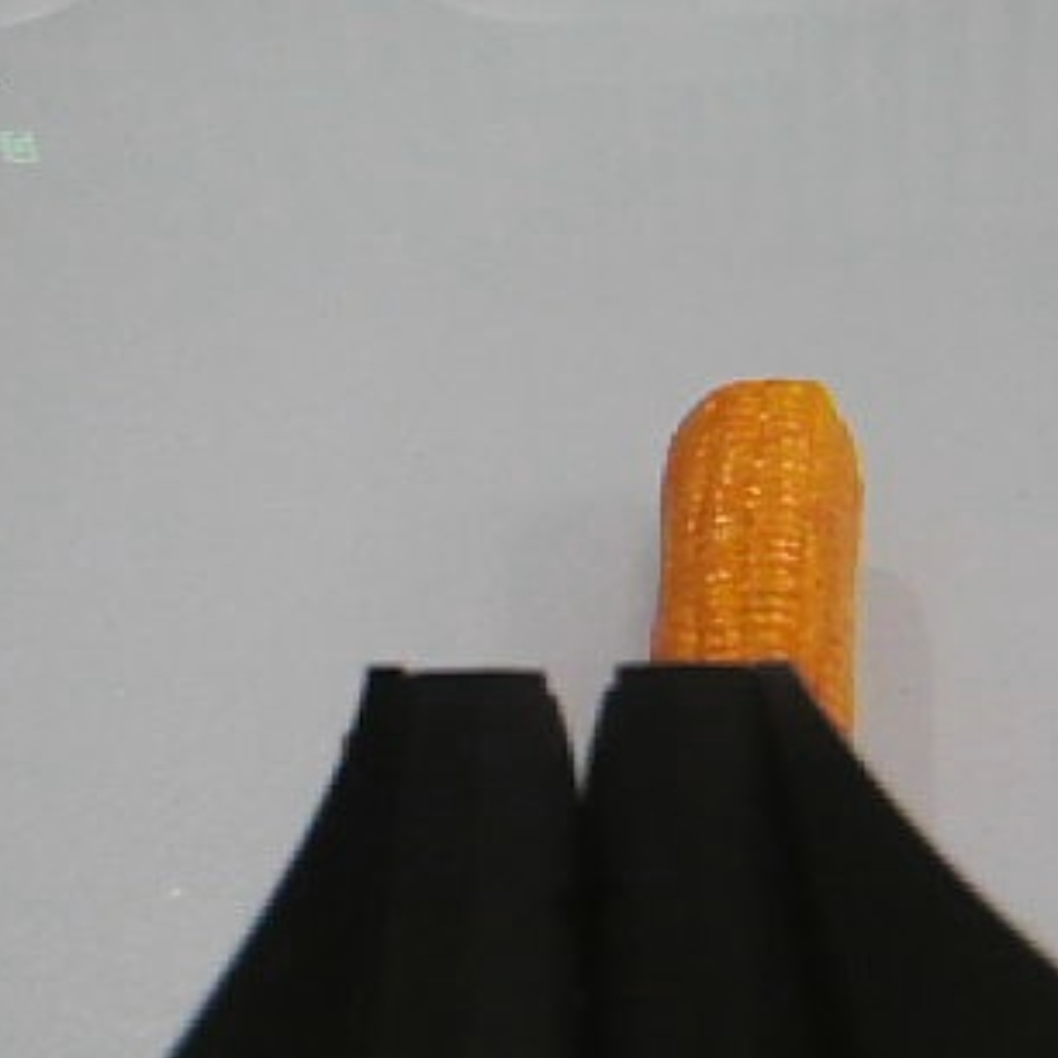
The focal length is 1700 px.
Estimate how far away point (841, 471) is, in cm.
36.2
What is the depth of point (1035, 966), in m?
0.082
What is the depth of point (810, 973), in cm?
8.5
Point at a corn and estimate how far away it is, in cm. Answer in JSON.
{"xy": [762, 530], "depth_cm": 34.1}
